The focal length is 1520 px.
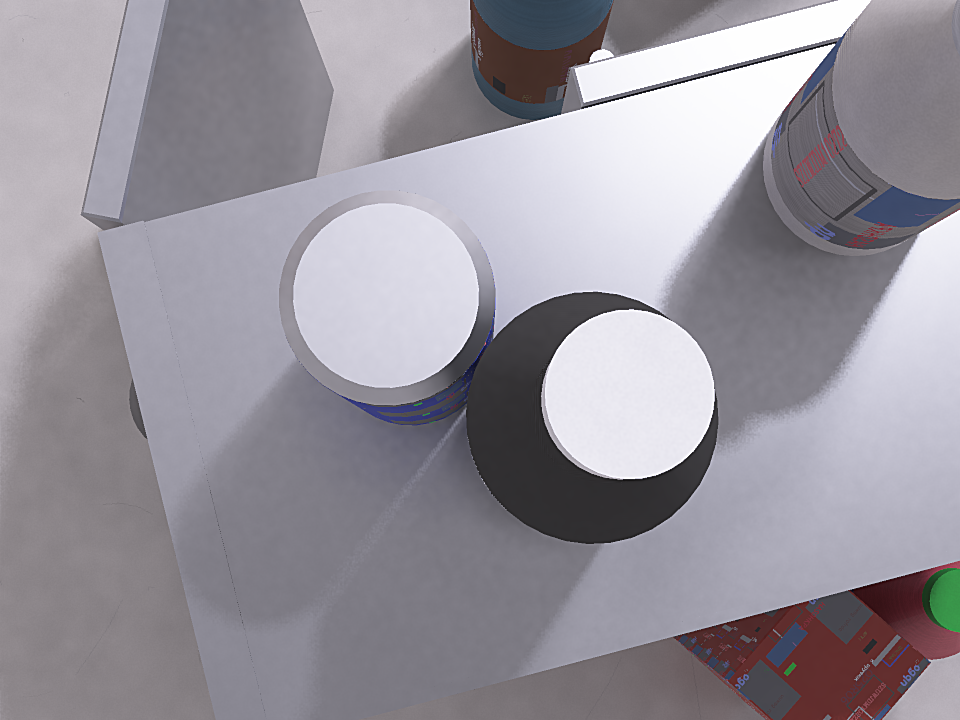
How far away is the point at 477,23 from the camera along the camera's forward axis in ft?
2.63

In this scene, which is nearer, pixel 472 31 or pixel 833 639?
pixel 833 639

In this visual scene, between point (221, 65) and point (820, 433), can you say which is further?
point (221, 65)

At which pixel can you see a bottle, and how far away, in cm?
(596, 414), 26.9 cm

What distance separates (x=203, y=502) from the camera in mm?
497

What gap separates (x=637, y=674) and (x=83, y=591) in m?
0.33

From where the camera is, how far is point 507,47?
79.1 cm

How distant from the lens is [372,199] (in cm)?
37.1

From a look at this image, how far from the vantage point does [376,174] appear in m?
0.51

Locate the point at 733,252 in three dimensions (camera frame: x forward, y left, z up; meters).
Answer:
(0.504, -0.084, 0.036)

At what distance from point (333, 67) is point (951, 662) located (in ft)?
1.69

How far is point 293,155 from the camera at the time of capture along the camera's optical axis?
0.82 meters

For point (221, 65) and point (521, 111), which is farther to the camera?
point (521, 111)

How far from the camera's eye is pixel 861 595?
30.87 inches

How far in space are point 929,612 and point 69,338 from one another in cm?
51.8

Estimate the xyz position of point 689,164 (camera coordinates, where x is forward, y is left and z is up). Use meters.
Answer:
(0.506, -0.070, 0.065)

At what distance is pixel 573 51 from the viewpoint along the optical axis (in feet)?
2.61

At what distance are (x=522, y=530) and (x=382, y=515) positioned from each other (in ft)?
0.15
